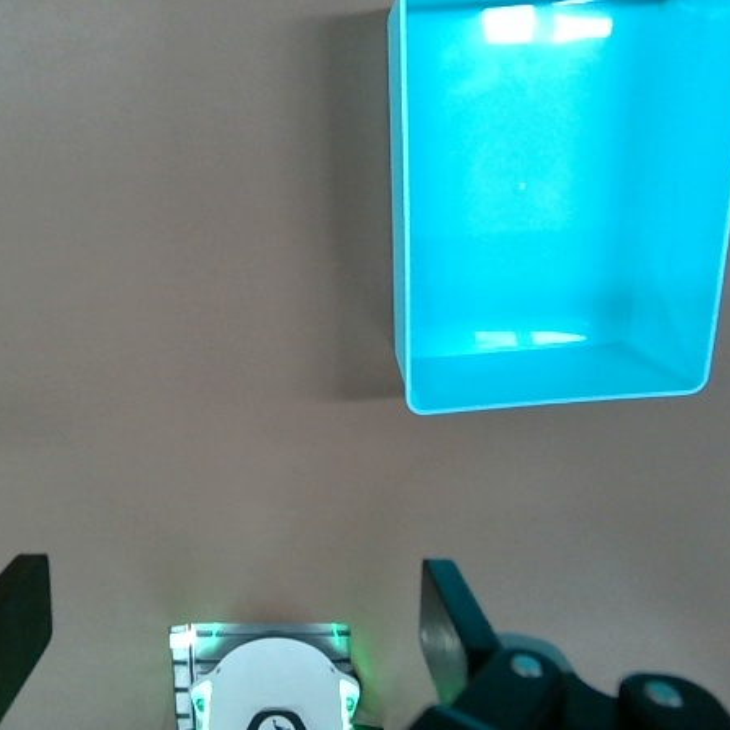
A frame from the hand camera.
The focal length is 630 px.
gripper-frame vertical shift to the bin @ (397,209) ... Up: 12.3 centimetres
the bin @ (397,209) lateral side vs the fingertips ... Right
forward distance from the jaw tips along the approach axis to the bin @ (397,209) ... 35.2 centimetres
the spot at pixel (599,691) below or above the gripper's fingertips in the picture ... Below
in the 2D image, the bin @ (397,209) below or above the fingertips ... Above
